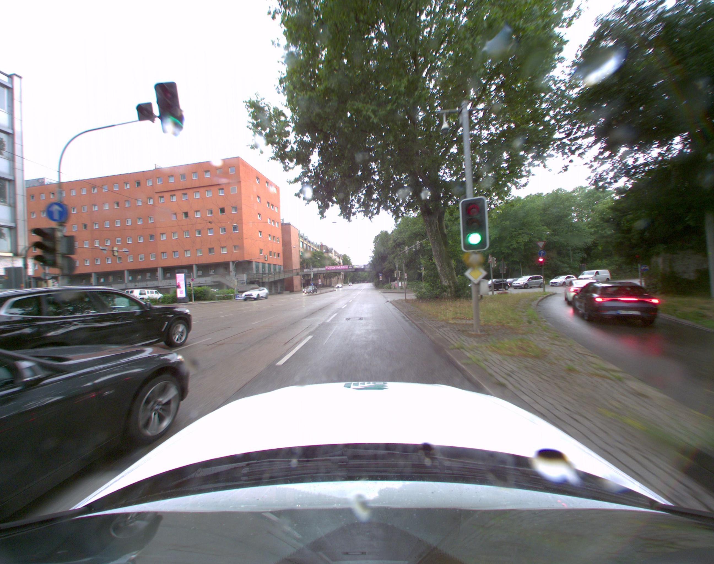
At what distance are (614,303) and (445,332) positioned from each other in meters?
6.32

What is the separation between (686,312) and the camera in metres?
10.3

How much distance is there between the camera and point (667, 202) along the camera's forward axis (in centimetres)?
1312

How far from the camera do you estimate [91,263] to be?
5915cm

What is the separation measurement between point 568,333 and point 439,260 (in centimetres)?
1221

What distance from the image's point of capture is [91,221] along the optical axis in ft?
193

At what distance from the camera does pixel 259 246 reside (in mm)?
59085

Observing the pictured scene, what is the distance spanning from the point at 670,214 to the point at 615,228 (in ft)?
12.9

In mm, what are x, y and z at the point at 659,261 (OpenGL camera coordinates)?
(17868, 1104, -16026)

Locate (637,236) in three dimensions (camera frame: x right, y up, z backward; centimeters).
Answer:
(1746, 276, -1696)

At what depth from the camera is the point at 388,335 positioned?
770cm

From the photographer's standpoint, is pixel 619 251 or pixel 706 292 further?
pixel 619 251

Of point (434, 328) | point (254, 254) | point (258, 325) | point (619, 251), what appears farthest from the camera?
point (254, 254)

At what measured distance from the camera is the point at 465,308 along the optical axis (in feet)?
41.2

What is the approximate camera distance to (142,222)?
56879 mm

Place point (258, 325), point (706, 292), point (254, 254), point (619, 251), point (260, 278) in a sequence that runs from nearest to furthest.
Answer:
point (258, 325) < point (706, 292) < point (619, 251) < point (260, 278) < point (254, 254)

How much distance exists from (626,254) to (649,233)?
256cm

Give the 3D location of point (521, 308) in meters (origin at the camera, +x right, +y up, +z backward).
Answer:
(7.52, -1.30, -12.61)

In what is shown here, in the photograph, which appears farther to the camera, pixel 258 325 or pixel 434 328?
pixel 258 325

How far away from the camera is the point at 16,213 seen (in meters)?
20.3

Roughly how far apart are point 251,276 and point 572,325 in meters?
56.3

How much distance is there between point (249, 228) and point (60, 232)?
44943 millimetres
